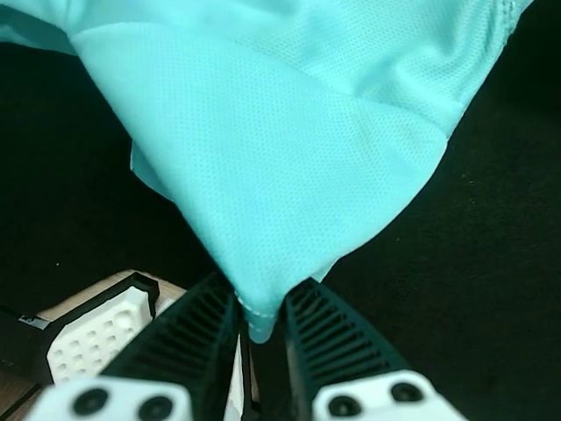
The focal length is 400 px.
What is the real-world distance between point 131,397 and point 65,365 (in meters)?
0.18

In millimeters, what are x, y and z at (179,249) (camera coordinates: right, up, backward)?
(-52, -24, -215)

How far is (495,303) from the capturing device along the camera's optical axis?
0.23 metres

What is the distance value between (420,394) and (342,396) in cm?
1.5

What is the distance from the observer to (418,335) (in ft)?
0.77

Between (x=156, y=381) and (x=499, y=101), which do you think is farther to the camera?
(x=499, y=101)

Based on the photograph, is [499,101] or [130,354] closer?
[130,354]

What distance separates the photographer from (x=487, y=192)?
21.1cm

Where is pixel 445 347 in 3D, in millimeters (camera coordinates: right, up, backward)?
(101, -85, -239)

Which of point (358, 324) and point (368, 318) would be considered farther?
point (368, 318)

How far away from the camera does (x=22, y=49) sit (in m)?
0.18

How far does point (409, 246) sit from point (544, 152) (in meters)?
0.08

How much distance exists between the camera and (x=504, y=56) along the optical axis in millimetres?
190

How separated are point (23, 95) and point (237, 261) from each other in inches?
5.79

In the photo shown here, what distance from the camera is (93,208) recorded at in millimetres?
206

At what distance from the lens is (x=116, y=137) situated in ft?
0.64

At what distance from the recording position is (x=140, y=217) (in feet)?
0.68
